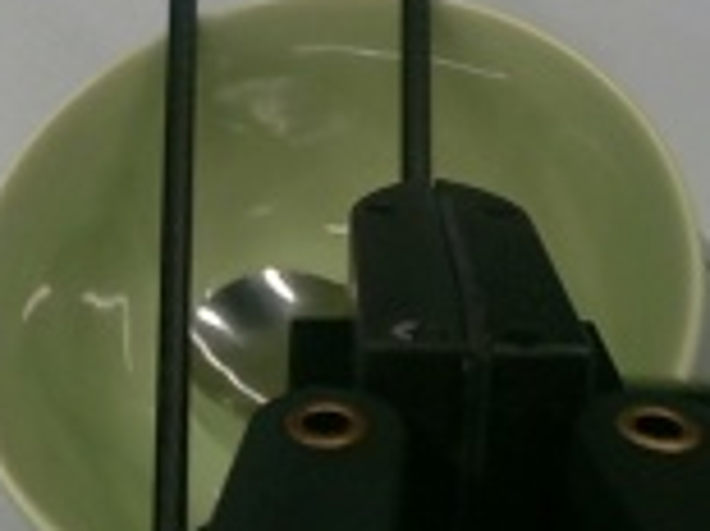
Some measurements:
(1) Which is more close to camera, the point at (684,116) or the metal spoon at pixel (254,327)?
Solution: The metal spoon at pixel (254,327), it seems.
(2) How far off is the point at (533,331) from whoever took this picture?
Solution: The point at (533,331) sits about 7.8 centimeters away.
(3) depth of the green bowl at pixel (52,327)
Solution: About 18.7 centimeters from the camera.
(4) the point at (158,16) further than 70 centimeters from cam
Reply YES or NO.
Solution: NO.
(5) For the point at (602,29) and the point at (226,272), how much farther from the camera is the first?
Solution: 6.0 centimeters farther.
(6) For the point at (469,478) and the point at (286,2), whose distance to the camera is larger?
Solution: The point at (286,2).
(7) what's the real distance the point at (226,272) to the green bowl at pixel (52,327)
Solution: Just about 4.6 centimeters.
